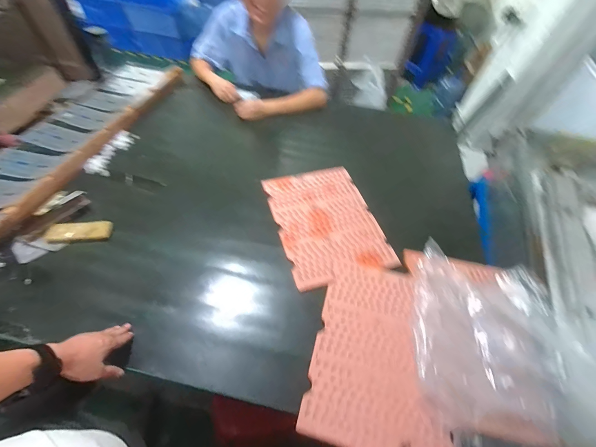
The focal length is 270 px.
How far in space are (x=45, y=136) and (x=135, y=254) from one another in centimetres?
58.6

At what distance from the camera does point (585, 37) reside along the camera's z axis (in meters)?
1.247

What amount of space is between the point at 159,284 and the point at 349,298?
1.495ft

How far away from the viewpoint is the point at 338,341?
600 millimetres

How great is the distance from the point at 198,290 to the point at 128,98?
852mm

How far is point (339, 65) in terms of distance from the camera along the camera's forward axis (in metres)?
1.999

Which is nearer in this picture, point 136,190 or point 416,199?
point 136,190

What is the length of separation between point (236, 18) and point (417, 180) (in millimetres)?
972

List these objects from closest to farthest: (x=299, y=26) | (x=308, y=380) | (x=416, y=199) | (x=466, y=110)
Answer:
(x=308, y=380) < (x=299, y=26) < (x=416, y=199) < (x=466, y=110)

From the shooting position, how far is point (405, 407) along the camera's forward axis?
20.52 inches

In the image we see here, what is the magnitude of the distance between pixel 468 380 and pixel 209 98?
1.180 m

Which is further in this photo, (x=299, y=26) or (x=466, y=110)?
(x=466, y=110)

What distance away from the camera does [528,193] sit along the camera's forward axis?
904 mm

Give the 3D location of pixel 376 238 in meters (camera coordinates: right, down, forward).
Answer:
(0.219, 0.043, 0.764)

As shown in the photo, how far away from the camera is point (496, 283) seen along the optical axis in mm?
701

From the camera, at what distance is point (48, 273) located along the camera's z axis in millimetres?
640

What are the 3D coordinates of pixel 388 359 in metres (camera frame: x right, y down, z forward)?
(0.190, 0.286, 0.578)

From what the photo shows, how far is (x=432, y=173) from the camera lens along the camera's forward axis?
110.8cm

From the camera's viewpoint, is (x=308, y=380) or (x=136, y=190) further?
(x=136, y=190)

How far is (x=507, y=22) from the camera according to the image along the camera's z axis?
5.372ft

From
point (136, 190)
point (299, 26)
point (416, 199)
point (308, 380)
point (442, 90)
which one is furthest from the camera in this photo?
point (442, 90)

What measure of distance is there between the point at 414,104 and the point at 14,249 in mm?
2511

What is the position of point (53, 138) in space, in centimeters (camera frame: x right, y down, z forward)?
(-79.6, -27.7, 89.3)
